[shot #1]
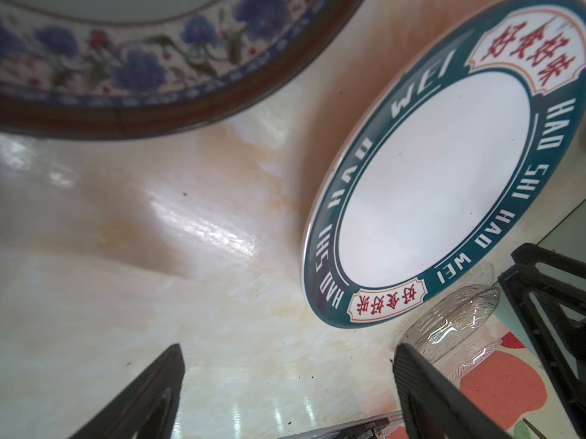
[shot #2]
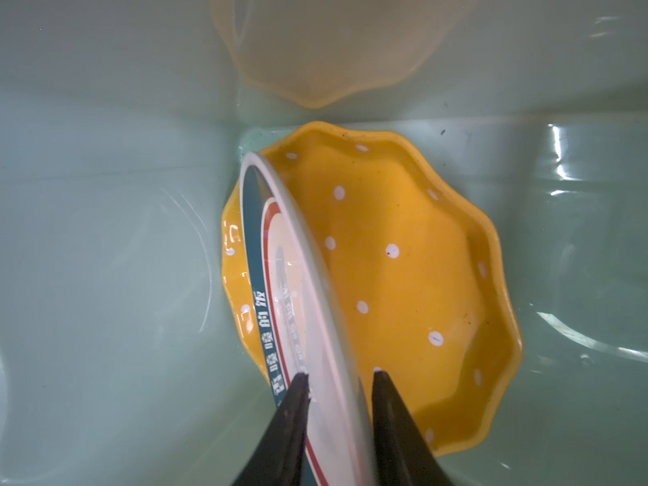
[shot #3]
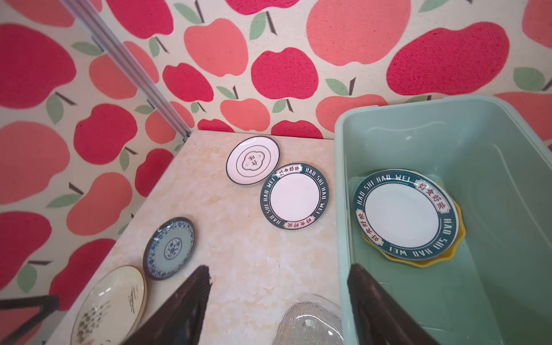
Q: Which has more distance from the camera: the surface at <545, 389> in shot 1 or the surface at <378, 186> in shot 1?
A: The surface at <545, 389> in shot 1
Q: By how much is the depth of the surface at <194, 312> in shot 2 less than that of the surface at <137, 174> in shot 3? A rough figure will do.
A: 488mm
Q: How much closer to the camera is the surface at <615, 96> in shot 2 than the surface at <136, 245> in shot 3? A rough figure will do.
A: 467mm
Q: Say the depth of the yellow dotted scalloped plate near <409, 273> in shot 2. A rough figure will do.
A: Roughly 150mm
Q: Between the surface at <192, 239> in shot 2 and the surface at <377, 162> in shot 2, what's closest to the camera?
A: The surface at <377, 162> in shot 2
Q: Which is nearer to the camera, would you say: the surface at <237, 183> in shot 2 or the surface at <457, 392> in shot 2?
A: The surface at <457, 392> in shot 2
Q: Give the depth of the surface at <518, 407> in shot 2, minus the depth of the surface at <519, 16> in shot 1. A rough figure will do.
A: 56mm
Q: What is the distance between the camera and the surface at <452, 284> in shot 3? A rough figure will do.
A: Roughly 340mm
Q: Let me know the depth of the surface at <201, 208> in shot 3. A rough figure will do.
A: Roughly 577mm
